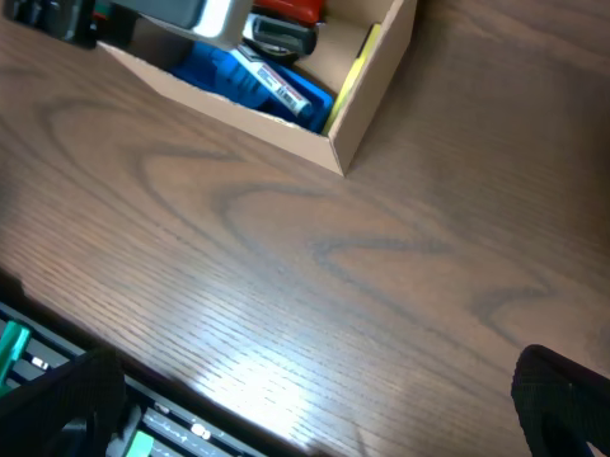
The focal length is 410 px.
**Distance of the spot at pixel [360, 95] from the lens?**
about 26.7 centimetres

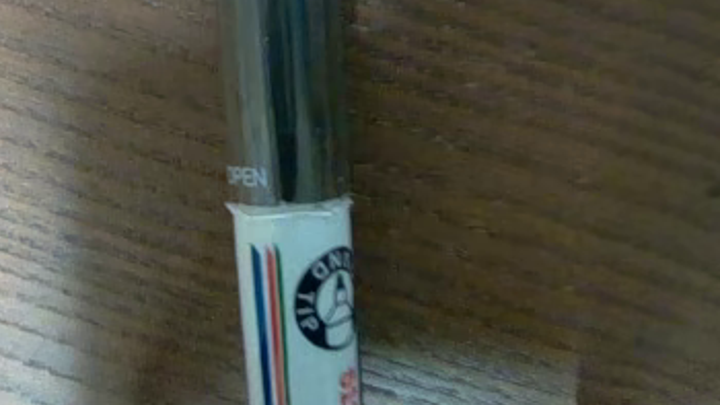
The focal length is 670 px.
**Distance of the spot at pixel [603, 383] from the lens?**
about 9.9 centimetres

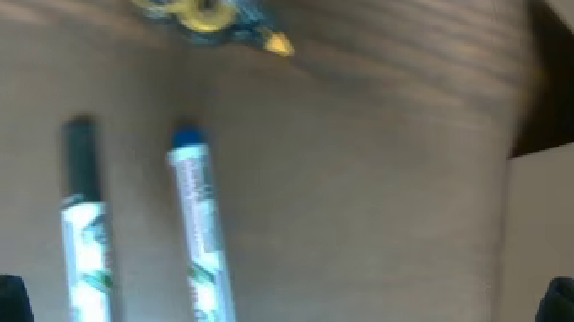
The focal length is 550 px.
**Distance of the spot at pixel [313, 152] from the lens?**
about 27.9 centimetres

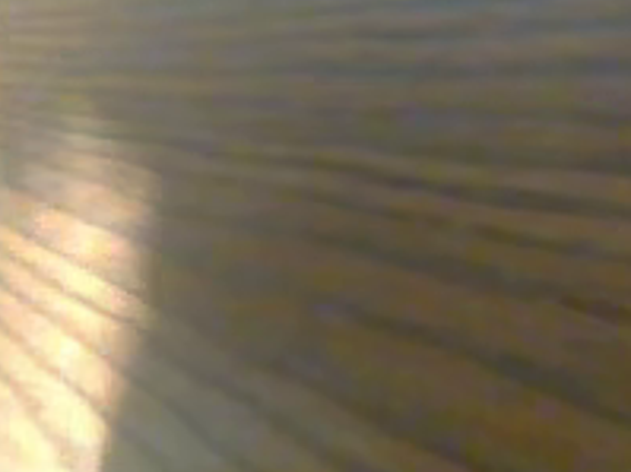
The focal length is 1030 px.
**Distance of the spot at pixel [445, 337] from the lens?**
about 17.4 centimetres

